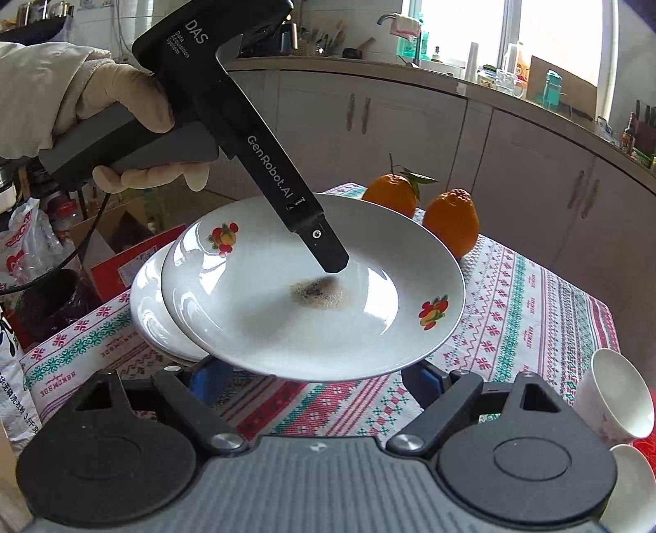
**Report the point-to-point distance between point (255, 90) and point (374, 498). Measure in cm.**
144.6

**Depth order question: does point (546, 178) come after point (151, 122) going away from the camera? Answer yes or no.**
Yes

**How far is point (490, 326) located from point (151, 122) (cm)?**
35.6

